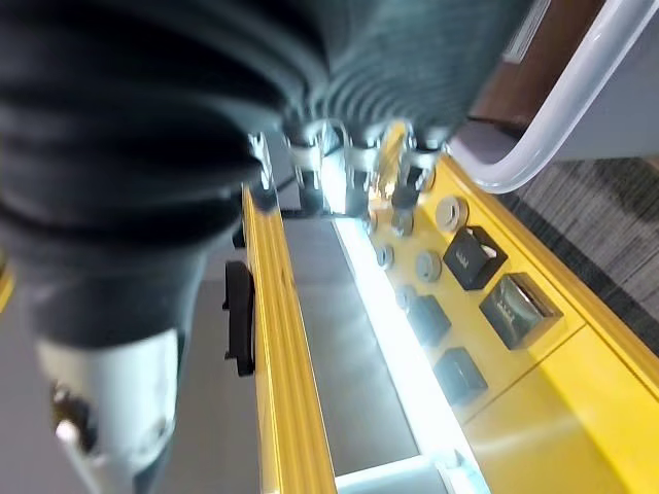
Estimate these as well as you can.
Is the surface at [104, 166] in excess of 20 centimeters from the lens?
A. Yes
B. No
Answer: B. No
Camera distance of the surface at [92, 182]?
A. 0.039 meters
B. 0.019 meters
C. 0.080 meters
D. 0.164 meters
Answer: C. 0.080 meters
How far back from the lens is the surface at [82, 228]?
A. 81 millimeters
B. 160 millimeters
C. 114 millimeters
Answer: A. 81 millimeters
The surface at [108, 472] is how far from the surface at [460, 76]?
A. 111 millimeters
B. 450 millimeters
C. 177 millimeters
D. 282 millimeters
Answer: C. 177 millimeters
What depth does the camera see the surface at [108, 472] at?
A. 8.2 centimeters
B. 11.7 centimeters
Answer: B. 11.7 centimeters
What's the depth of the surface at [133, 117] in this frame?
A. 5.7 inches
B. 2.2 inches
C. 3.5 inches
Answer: C. 3.5 inches
